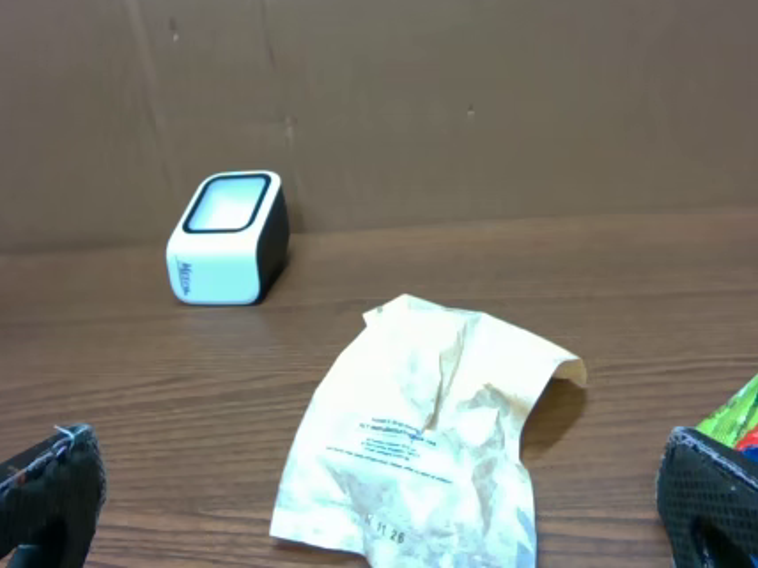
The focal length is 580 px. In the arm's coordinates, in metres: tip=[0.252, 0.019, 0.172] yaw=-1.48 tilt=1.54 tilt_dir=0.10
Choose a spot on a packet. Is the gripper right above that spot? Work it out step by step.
Packet: pixel (404, 491)
Spot straight below the gripper: below the picture
Offset right in the picture: about -0.006 m
Offset up in the picture: about 0.120 m
Picture right, in the arm's axes = (cos(yaw), sin(yaw)) = (cos(-1.48), sin(-1.48)) = (0.091, -0.996)
Picture up, in the arm's axes = (-sin(yaw), cos(yaw)) = (0.996, 0.091)
Move = offset right * picture right + offset up * picture up = -0.006 * (0.091, -0.996) + 0.120 * (0.996, 0.091) = (0.119, 0.017) m
Goal = tip + move = (0.252, 0.019) + (0.119, 0.017) = (0.371, 0.036) m
Distance to move = sqrt(0.119^2 + 0.017^2) = 0.120 m
Lined up (within 0.02 m)? 0.120 >= 0.02, so no
